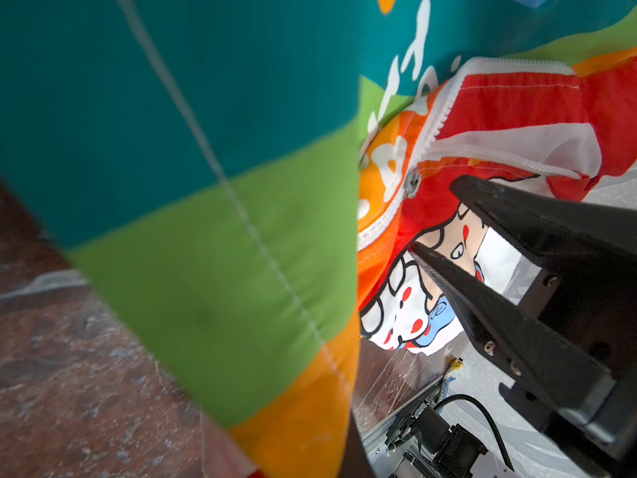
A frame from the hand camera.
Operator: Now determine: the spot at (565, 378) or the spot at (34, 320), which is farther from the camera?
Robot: The spot at (565, 378).
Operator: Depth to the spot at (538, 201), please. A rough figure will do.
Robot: About 0.11 m.
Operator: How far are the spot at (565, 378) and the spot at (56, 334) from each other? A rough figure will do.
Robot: About 0.17 m.
